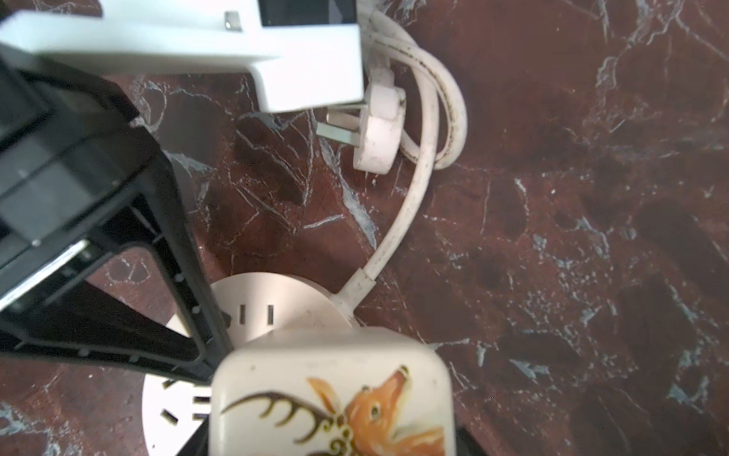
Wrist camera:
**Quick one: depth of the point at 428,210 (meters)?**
Estimated at 0.170 m.

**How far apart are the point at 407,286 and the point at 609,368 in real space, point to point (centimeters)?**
Close to 9.4 cm.

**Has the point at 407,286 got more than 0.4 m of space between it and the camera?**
Nope

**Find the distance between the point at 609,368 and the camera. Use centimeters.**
It's 15.7 cm away.

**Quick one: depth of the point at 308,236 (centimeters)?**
16.9 cm.

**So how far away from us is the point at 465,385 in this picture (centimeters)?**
Maybe 15.6 cm.

